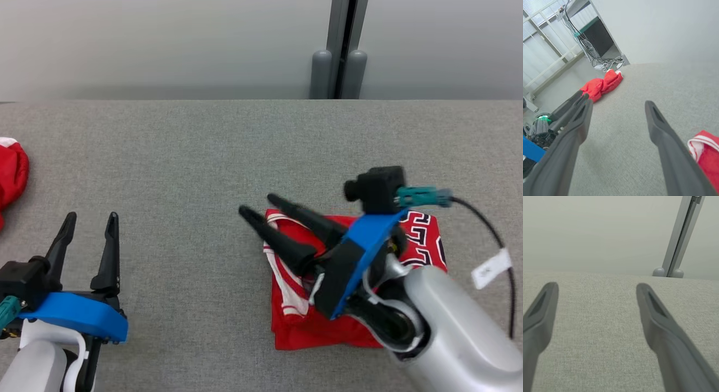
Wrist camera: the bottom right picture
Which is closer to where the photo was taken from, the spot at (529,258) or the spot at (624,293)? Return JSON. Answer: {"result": "spot at (624,293)"}
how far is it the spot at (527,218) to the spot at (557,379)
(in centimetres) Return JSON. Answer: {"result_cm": 53.3}
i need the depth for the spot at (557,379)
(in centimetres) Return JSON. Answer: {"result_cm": 20.4}
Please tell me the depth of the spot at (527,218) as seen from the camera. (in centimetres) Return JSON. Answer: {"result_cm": 57.7}
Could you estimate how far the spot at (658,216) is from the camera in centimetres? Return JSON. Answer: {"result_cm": 62.1}
